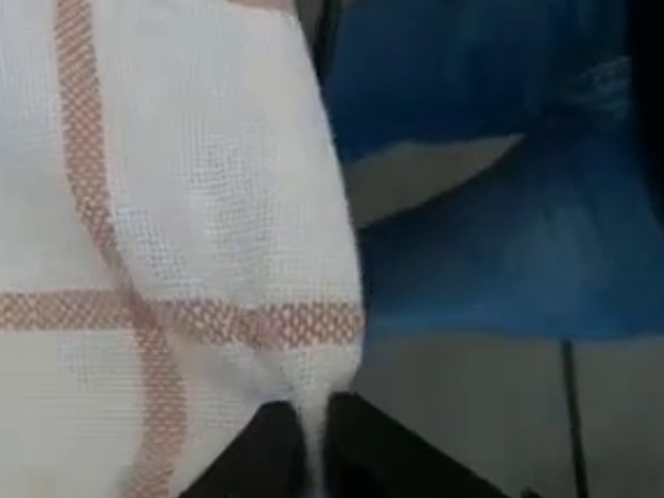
Query: i need the depth for pixel <475, 397>
Result: 1.754 metres
Query: What depth does the camera see pixel <625, 174> at?
Result: 0.633 metres
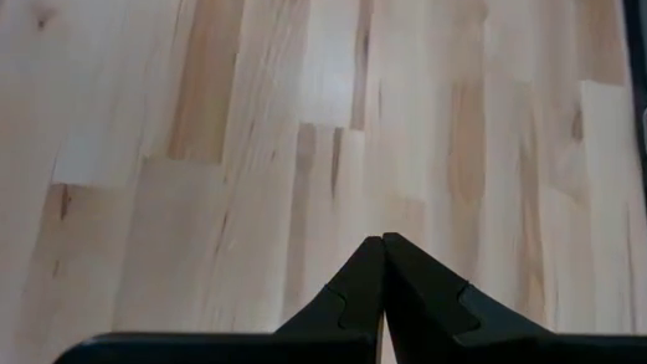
Query: i need the depth for pixel <260, 141>
Result: 0.250 metres
Query: What depth does the camera see pixel <332, 163> at?
Result: 0.256 metres
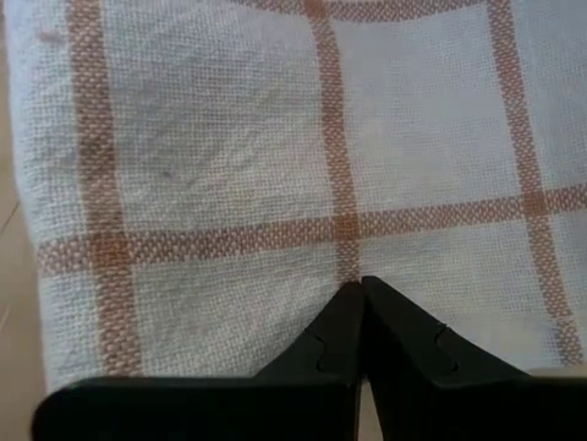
Query: i need the depth for pixel <193, 75>
Result: 0.104 metres
Query: What depth does the camera see pixel <521, 206> at?
Result: 0.119 metres
